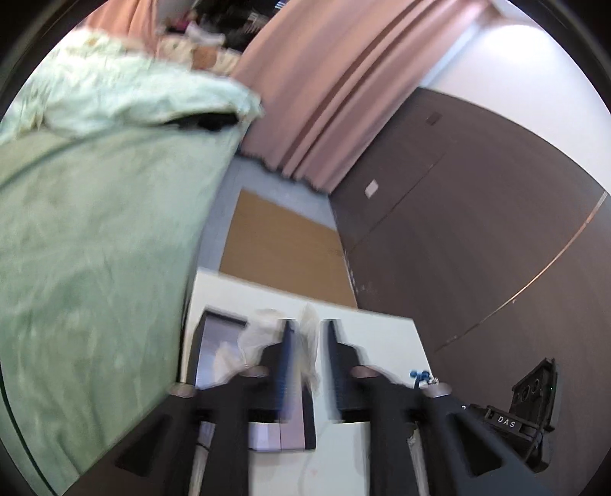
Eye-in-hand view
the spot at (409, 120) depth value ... 47.5 inches
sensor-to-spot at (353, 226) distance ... 55.7 inches
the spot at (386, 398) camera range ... 2.6 inches
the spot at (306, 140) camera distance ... 54.4 inches
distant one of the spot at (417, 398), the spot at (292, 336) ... the spot at (292, 336)
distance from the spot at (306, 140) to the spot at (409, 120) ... 27.7 inches
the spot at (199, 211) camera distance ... 13.6 inches
